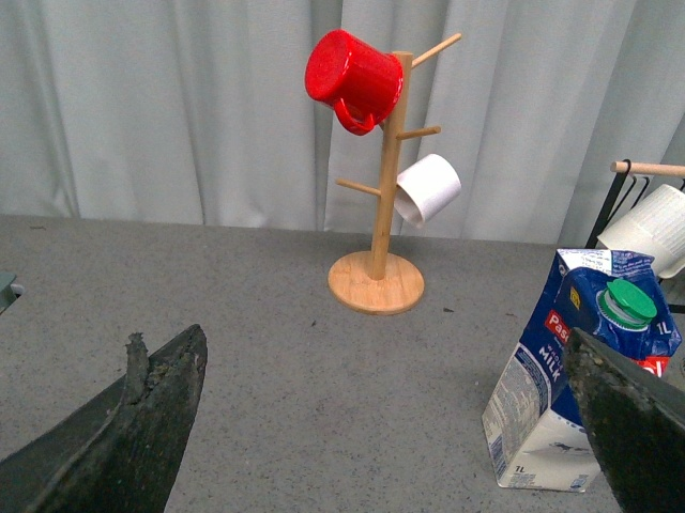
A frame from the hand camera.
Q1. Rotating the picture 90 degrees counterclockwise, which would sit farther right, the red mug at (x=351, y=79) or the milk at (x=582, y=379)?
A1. the milk

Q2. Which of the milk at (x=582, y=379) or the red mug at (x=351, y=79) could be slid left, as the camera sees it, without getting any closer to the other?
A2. the red mug

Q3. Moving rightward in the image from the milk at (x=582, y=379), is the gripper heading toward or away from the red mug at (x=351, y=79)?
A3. away from

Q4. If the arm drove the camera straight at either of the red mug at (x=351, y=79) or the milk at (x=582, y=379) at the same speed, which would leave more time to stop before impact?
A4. the red mug

